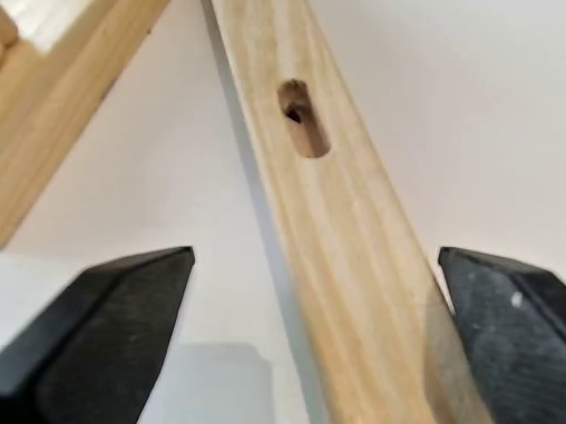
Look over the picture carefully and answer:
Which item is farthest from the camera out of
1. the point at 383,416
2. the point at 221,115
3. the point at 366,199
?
the point at 221,115

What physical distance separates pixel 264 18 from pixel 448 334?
0.124 m

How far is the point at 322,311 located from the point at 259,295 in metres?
0.030

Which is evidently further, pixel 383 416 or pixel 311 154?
pixel 311 154

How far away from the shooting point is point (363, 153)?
10.5cm

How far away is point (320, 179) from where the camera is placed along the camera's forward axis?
103mm

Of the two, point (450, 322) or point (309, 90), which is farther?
point (309, 90)

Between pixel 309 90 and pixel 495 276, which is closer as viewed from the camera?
pixel 495 276

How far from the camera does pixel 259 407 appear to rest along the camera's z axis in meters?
0.096

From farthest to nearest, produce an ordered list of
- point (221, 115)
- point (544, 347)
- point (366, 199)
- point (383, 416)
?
point (221, 115), point (366, 199), point (383, 416), point (544, 347)

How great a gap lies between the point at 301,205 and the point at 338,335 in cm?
3.8

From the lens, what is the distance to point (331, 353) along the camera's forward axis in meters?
0.082

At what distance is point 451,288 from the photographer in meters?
0.090

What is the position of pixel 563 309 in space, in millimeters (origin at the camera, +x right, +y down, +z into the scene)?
(50, 17, 56)

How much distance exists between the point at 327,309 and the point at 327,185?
0.122 feet

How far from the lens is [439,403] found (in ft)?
0.247

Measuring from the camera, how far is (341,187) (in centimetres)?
10.1

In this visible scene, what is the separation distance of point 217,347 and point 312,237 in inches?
1.82

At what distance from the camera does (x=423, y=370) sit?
7.9 centimetres

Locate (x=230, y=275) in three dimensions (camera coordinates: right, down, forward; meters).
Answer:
(-0.018, 0.022, 0.114)

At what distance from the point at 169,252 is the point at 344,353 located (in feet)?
0.173

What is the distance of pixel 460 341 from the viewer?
3.16 inches

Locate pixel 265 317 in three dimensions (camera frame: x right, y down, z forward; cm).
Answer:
(-0.6, 3.5, 10.8)
